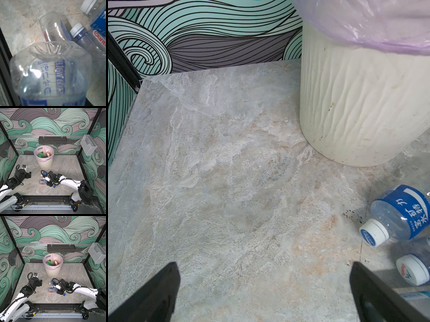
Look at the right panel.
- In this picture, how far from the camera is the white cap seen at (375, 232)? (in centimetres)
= 24.7
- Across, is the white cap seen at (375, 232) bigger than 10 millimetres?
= yes
